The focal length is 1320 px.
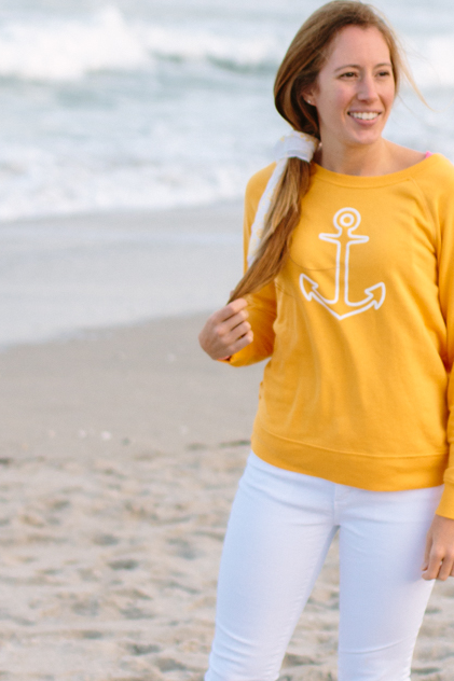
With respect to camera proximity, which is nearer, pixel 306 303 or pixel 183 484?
pixel 306 303

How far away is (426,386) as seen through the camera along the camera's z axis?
2598 mm

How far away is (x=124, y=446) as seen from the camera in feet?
21.7

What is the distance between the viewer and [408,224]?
254 centimetres

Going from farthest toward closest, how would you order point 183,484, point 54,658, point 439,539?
point 183,484, point 54,658, point 439,539

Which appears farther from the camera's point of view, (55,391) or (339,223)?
(55,391)

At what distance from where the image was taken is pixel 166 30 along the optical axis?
26668 millimetres

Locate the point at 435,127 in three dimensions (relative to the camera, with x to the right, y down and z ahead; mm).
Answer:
(2869, -2939, 18175)

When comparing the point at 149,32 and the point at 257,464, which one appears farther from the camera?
the point at 149,32

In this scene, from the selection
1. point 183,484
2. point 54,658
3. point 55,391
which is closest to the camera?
point 54,658

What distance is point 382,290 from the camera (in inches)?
101

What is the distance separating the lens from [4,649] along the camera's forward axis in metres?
4.33

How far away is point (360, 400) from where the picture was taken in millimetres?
2582

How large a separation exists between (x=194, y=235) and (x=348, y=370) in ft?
28.7

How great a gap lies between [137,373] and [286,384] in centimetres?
503

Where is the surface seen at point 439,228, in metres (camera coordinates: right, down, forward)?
(0.41, -0.22, 2.55)

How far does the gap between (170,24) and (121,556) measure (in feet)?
79.0

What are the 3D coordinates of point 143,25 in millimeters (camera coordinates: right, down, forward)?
(-1726, -6557, 27316)

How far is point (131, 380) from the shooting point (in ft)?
24.8

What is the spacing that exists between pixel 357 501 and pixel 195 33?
80.8 feet

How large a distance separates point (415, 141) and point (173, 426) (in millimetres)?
11026

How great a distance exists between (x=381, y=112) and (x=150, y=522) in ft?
10.6

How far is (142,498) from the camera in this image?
5822mm
